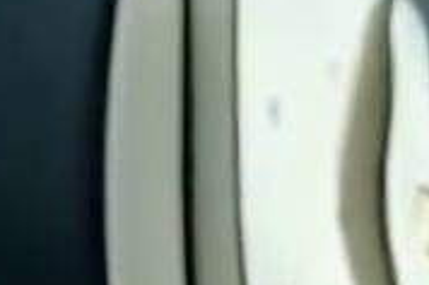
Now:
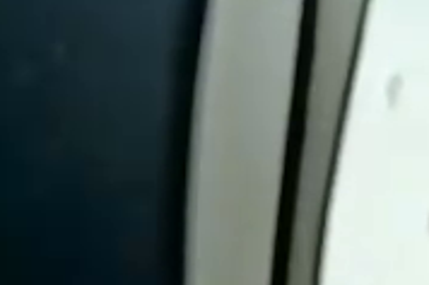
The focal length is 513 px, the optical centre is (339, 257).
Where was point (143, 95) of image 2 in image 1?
[64, 161]
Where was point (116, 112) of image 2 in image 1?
[45, 177]
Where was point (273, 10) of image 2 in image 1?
[165, 74]
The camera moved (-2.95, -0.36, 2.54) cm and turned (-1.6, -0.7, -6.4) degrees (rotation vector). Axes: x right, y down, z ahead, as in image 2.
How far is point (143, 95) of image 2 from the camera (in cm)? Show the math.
Same point in image 1: (64, 161)
Lens distortion: too large to triangulate
Depth: about 10.5 cm
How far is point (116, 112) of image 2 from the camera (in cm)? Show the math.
Same point in image 1: (45, 177)
Lens distortion: too large to triangulate
Depth: about 10.0 cm
